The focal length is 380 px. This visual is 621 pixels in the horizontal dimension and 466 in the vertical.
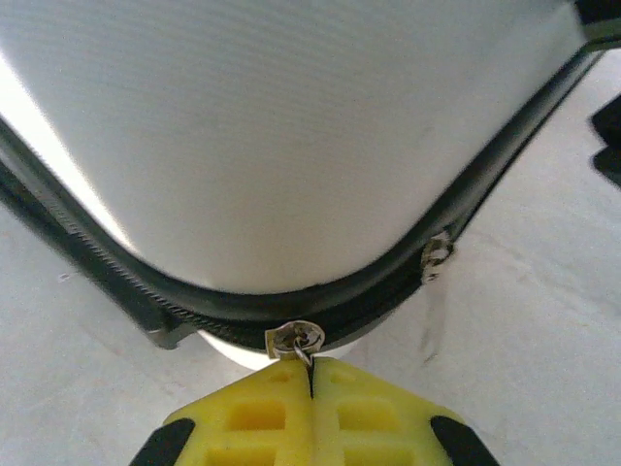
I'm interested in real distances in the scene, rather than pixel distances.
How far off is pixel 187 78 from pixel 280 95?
1.1 centimetres

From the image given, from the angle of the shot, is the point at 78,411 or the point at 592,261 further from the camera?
the point at 592,261

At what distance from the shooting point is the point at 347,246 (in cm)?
6.9

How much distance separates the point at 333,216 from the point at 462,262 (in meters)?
0.197

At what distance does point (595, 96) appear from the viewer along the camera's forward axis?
34.4cm

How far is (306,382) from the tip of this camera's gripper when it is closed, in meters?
0.017

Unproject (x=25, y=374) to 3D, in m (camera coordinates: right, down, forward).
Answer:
(-0.132, 0.066, 0.178)

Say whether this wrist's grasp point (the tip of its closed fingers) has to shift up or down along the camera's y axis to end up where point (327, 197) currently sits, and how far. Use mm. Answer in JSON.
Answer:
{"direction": "up", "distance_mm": 41}

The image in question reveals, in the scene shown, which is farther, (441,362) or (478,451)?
(441,362)

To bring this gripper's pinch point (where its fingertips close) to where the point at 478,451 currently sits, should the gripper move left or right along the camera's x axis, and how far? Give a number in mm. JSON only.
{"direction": "right", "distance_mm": 24}

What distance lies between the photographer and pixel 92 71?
1.55 inches

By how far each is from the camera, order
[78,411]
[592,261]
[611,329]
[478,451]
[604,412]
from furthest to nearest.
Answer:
1. [592,261]
2. [611,329]
3. [604,412]
4. [78,411]
5. [478,451]

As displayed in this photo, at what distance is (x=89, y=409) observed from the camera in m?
0.172

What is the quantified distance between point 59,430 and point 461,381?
0.626ft

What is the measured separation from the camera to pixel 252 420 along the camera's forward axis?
0.073 m

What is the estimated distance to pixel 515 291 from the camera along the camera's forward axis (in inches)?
8.92

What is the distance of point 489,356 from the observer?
0.203m

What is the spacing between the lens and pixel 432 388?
191 mm

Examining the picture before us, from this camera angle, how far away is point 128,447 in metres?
0.165

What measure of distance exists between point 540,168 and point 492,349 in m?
0.158

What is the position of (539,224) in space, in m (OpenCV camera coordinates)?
(0.158, -0.007, 0.256)

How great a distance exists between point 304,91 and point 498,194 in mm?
261

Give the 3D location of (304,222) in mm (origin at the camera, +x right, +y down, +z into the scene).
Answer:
(0, -2, 61)

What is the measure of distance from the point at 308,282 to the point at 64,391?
0.165 m

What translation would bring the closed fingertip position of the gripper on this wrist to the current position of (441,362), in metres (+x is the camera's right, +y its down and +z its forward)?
(0.070, 0.032, 0.106)

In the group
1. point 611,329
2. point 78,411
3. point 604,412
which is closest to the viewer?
point 78,411

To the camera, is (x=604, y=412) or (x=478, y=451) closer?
(x=478, y=451)
